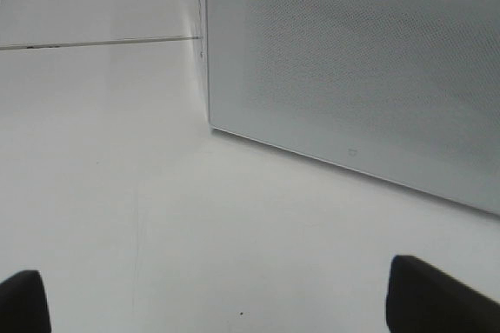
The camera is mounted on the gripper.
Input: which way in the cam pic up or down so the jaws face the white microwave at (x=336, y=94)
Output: up
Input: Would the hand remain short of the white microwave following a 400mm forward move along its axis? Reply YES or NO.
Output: NO
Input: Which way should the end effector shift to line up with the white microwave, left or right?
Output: right
